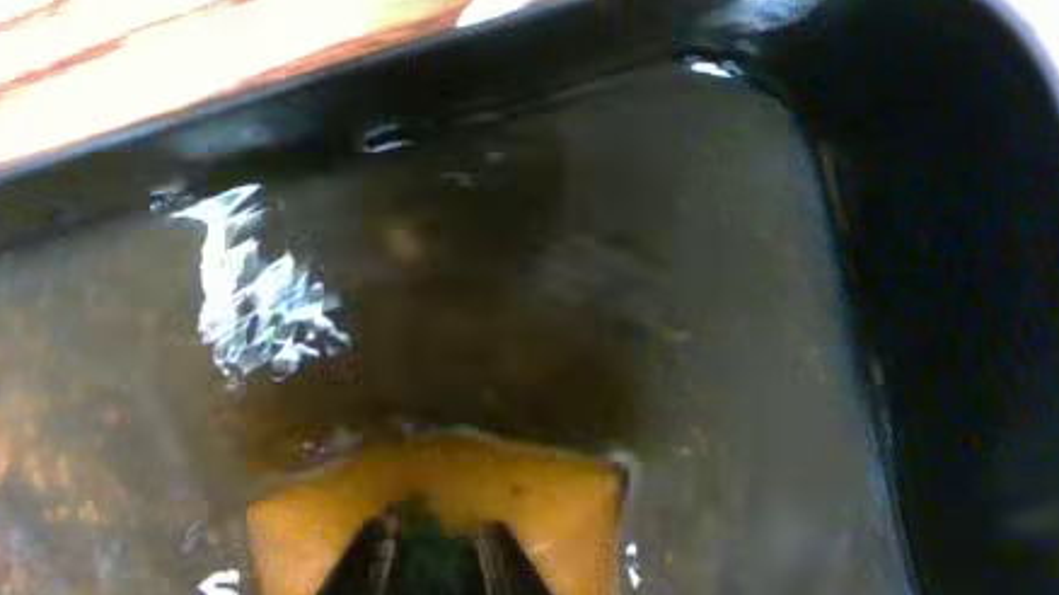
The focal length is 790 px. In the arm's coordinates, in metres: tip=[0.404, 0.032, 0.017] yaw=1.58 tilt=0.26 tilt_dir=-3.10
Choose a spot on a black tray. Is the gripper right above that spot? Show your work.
Black tray: pixel (985, 327)
Spot straight below the gripper: (431, 563)
Offset right in the image: about 0.060 m
Offset up in the image: about 0.031 m
Image right, in the arm's axes = (cos(yaw), sin(yaw)) = (cos(1.58), sin(1.58)) = (-0.009, 1.000)
Image up, in the arm's axes = (-sin(yaw), cos(yaw)) = (-1.000, -0.009)
Move = offset right * image right + offset up * image up = 0.060 * (-0.009, 1.000) + 0.031 * (-1.000, -0.009) = (-0.032, 0.060) m
Target = tip + move = (0.404, 0.032) + (-0.032, 0.060) = (0.372, 0.092) m
Length of the move = sqrt((-0.032)^2 + 0.060^2) = 0.068 m
Lined up (within 0.02 m)? 0.068 >= 0.02, so no
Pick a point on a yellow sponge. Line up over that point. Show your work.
Yellow sponge: pixel (429, 494)
Spot straight below the gripper: (431, 563)
Offset right in the image: about 0.000 m
Offset up in the image: about 0.009 m
Image right, in the arm's axes = (cos(yaw), sin(yaw)) = (cos(1.58), sin(1.58)) = (-0.009, 1.000)
Image up, in the arm's axes = (-sin(yaw), cos(yaw)) = (-1.000, -0.009)
Move = offset right * image right + offset up * image up = 0.000 * (-0.009, 1.000) + 0.009 * (-1.000, -0.009) = (-0.009, 0.000) m
Target = tip + move = (0.404, 0.032) + (-0.009, 0.000) = (0.395, 0.032) m
Length of the move = sqrt((-0.009)^2 + 0.000^2) = 0.009 m
Lined up before the move (within 0.02 m)? 0.009 < 0.02, so yes
